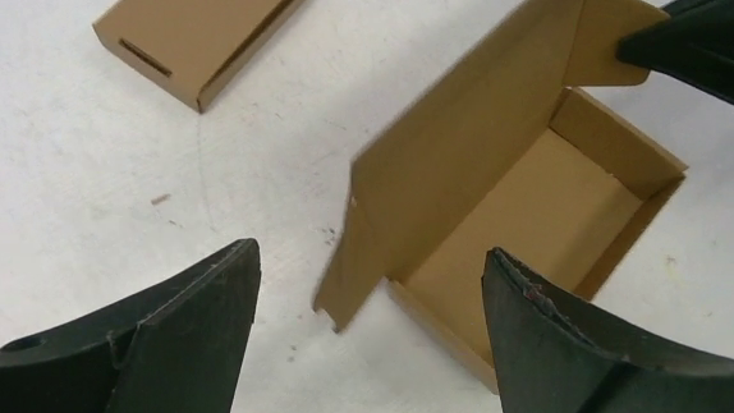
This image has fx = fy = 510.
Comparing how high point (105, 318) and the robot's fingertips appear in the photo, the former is lower.
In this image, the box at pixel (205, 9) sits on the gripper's left.
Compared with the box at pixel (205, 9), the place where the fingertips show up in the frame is lower.
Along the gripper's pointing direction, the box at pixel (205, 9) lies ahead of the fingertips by 22.2 cm.
